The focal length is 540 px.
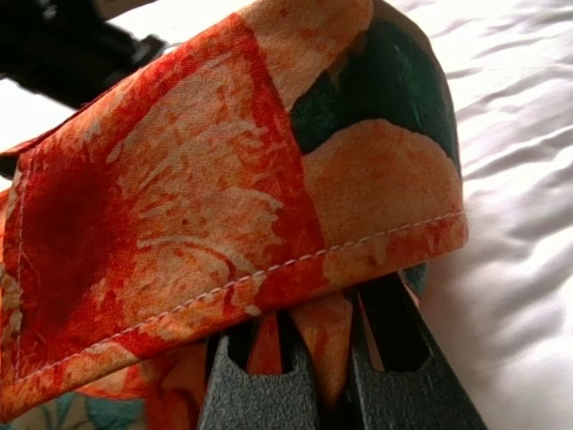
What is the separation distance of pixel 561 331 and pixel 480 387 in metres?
0.058

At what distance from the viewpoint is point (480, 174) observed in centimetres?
40.6

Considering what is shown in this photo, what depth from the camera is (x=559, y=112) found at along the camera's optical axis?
42.8cm

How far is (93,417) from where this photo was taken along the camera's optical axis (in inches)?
13.98

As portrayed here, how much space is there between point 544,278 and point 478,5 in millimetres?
326

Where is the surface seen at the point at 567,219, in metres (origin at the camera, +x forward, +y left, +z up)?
(0.364, -0.187, -0.003)

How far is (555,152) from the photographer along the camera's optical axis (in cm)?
40.4

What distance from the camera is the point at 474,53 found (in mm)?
502

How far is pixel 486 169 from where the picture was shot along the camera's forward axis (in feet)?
1.340

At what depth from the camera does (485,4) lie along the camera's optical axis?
54.7 cm

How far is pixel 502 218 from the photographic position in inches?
14.83

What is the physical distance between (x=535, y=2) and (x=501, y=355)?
37.3 cm

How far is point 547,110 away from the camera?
43.2 centimetres

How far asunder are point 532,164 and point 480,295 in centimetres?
12.0

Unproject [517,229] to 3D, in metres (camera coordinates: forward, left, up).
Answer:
(0.368, -0.155, -0.009)

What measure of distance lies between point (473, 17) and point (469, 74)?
0.307ft

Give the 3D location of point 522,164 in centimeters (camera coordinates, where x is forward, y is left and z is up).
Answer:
(40.3, -17.4, 3.8)
